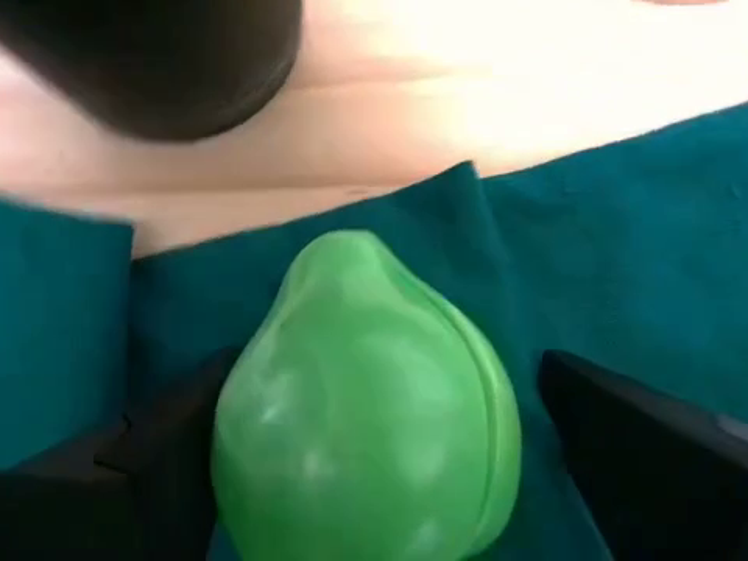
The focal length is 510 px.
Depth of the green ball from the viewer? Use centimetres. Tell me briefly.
6.9 cm, roughly.

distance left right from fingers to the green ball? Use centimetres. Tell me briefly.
My estimate is 0.7 cm to the left.

